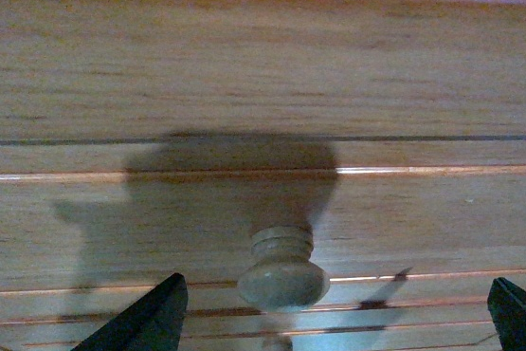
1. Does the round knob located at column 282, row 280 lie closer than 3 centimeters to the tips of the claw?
yes
